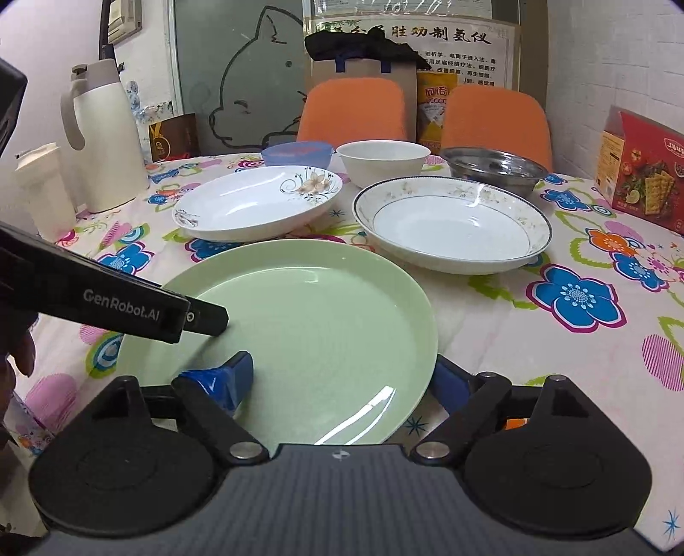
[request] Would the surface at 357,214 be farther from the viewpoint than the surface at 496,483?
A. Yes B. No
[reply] A
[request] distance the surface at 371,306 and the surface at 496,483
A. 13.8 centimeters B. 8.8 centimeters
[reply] A
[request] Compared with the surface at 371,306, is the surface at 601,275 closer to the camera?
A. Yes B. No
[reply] B
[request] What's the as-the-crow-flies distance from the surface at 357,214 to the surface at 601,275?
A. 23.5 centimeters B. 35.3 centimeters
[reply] A
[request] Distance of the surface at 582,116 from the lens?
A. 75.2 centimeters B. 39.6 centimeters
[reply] A
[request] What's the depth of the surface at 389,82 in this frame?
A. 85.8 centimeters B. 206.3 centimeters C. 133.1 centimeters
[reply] A
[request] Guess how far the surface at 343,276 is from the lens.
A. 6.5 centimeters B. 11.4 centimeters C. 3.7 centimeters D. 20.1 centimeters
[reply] D
